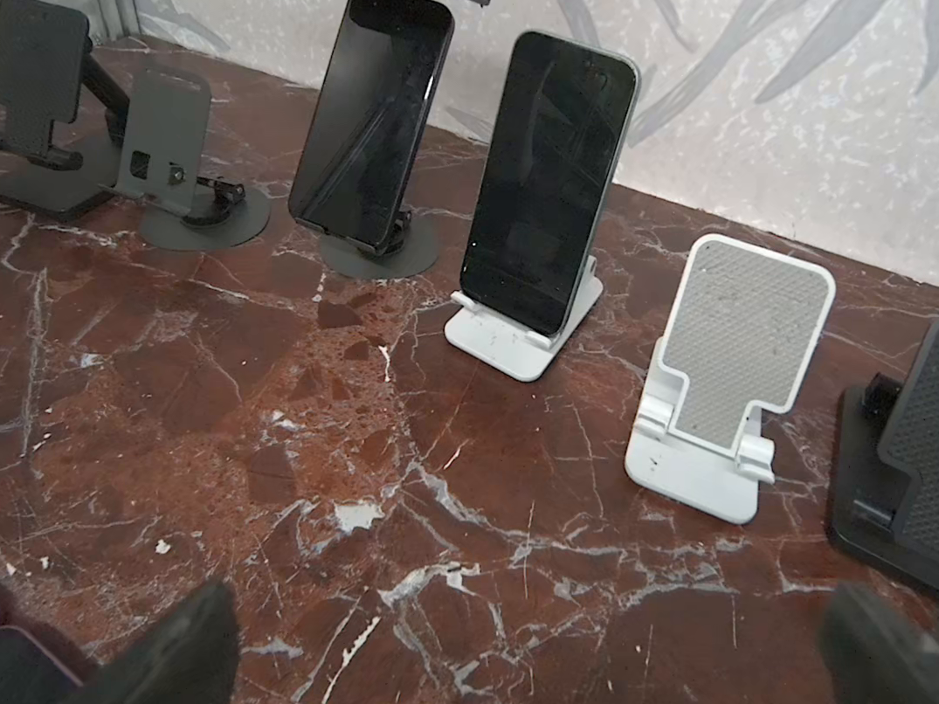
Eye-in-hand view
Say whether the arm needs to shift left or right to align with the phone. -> left
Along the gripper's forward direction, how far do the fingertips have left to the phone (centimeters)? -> 30.6 cm
